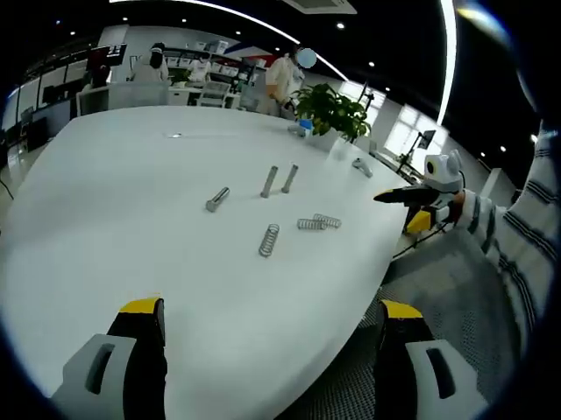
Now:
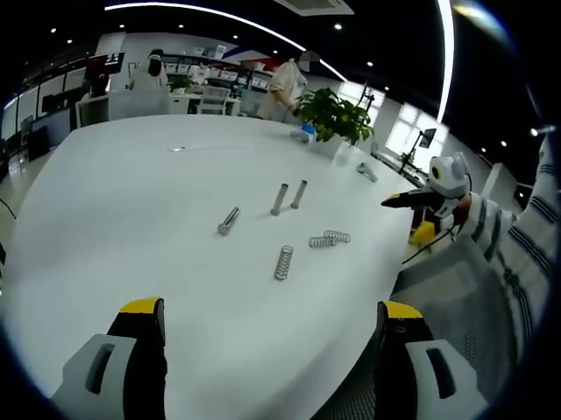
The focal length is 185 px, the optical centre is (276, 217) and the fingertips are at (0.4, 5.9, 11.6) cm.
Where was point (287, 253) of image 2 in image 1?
[273, 231]
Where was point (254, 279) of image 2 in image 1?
[238, 254]
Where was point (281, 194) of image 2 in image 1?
[271, 177]
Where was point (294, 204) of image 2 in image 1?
[284, 188]
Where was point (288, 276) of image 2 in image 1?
[273, 253]
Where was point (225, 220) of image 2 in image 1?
[214, 197]
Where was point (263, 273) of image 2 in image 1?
[247, 248]
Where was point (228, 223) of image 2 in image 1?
[217, 200]
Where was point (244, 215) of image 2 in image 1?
[233, 195]
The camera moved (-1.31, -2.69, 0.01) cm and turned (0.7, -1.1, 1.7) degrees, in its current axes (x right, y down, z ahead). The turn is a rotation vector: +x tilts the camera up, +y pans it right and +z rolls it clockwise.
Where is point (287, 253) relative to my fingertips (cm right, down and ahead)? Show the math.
Match in image 1: (273, 231)
Lens distortion: small
Without the rotation = (273, 231) rotated by (-0.7, 1.1, -1.7) degrees = (277, 233)
Shift in y = 233 - 253 = -20 px
Pixels from centre = 233 - 217 = 16 px
Depth = (focal length * move down - pixels from centre * move ahead) / shift = (185 * (-2.69) - 16 * 0.01) / (-20) = (-497.65 - 0.16) / (-20) = -497.81 / (-20) = 24.9 cm
Right of the camera = (x - centre x) * depth / focal length = (287 - 276) * 24.9 / 185 = 1.5 cm
Down from the camera = (y - centre y) * depth / focal length = (253 - 217) * 24.9 / 185 = 4.8 cm
Offset = (right, down, depth) - fingertips = (1.5, 4.8, 24.9) - (0.4, 5.9, 11.6) = (1.1, -1.1, 13.3) cm
Is that point where the fingertips would close? no
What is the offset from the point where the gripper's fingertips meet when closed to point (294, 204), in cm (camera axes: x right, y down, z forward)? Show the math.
Match in image 1: (284, 188)
Lens distortion: small
Without the rotation = (284, 188) rotated by (-0.7, 1.1, -1.7) degrees = (287, 190)
Shift in y = 190 - 204 = -14 px
Pixels from centre = 190 - 217 = -27 px
Depth = (focal length * move down - pixels from centre * move ahead) / shift = (185 * (-2.69) - (-27) * 0.01) / (-14) = (-497.65 - (-0.27)) / (-14) = -497.38 / (-14) = 35.5 cm
Right of the camera = (x - centre x) * depth / focal length = (294 - 276) * 35.5 / 185 = 3.5 cm
Down from the camera = (y - centre y) * depth / focal length = (204 - 217) * 35.5 / 185 = -2.5 cm
Offset = (right, down, depth) - fingertips = (3.5, -2.5, 35.5) - (0.4, 5.9, 11.6) = (3.1, -8.4, 23.9) cm
Is that point where the fingertips would close? no
